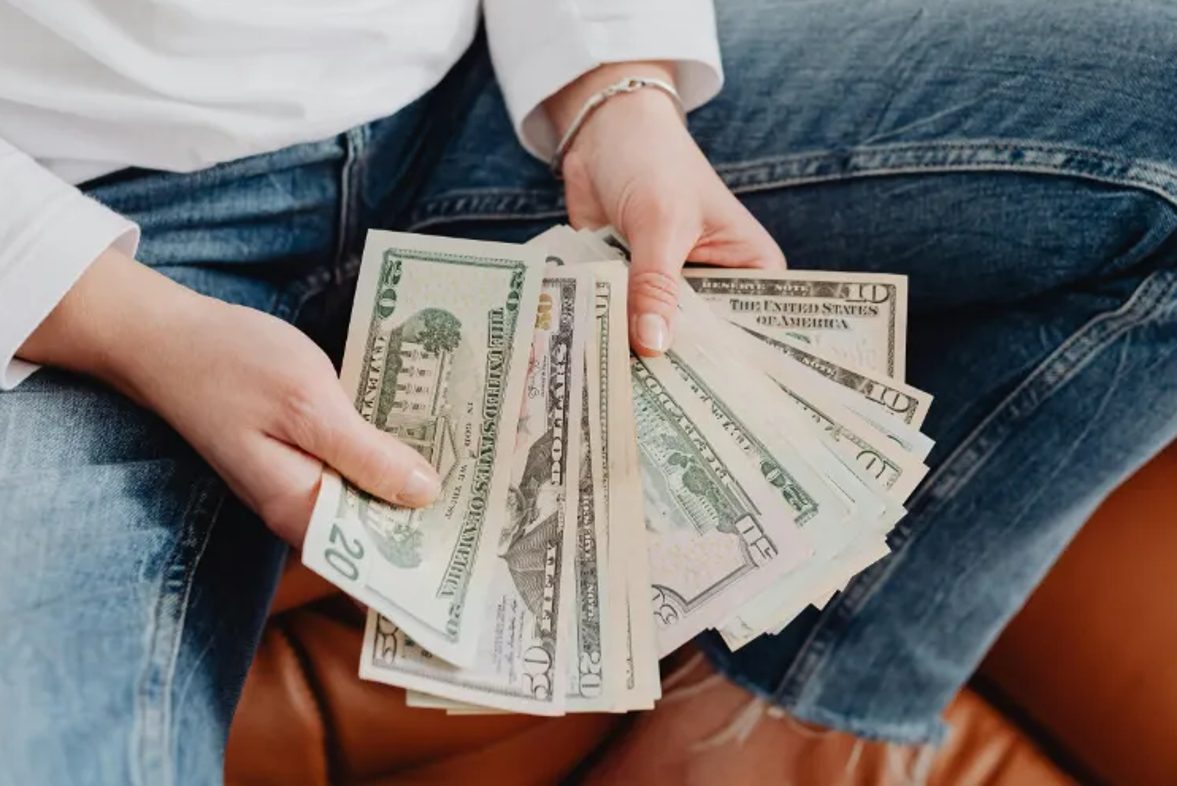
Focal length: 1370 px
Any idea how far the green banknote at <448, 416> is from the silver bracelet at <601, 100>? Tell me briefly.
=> Roughly 5.6 inches in a straight line.
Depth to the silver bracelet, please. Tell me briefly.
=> Looks like 21.6 inches.
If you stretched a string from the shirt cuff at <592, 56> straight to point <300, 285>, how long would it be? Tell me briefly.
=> Roughly 6.0 inches in a straight line.
